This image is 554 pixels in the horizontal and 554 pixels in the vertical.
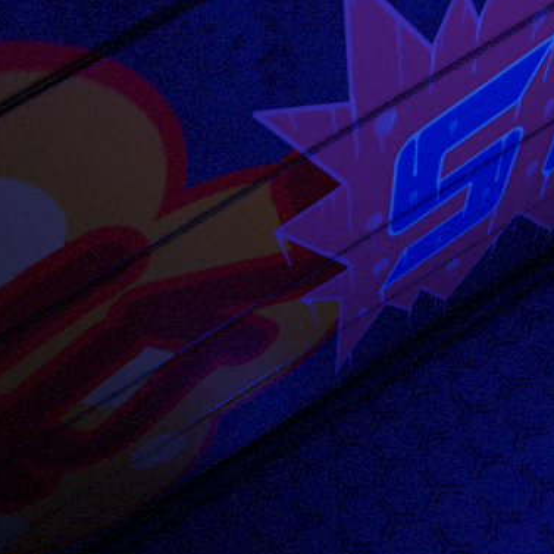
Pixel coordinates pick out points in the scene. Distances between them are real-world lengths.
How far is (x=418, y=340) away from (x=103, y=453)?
290 centimetres

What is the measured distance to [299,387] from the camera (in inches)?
156

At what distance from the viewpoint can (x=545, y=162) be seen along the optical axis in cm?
357

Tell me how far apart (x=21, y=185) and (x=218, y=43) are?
878 mm

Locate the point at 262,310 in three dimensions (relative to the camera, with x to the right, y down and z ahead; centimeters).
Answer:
(-11, 20, 293)

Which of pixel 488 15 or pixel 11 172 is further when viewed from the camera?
pixel 488 15

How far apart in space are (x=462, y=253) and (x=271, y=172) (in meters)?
2.20

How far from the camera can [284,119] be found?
2.04 metres

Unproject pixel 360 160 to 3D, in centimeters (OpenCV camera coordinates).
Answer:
(41, -60, 250)

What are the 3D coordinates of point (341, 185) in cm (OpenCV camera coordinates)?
(32, -49, 255)

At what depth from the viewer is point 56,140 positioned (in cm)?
154

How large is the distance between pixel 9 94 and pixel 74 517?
10.7ft

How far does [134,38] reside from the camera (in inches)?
57.8

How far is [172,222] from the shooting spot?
208cm

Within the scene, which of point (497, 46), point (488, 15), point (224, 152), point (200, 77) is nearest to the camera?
point (200, 77)

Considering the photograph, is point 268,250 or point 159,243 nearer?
point 159,243

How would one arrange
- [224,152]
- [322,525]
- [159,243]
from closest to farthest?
[224,152], [159,243], [322,525]

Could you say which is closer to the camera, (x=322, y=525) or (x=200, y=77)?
(x=200, y=77)

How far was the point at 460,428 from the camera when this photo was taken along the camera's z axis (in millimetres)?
4153

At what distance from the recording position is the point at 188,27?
1545 mm

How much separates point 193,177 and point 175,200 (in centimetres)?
13

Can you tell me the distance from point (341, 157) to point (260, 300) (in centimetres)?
96

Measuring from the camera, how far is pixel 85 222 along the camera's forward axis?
1.82 metres
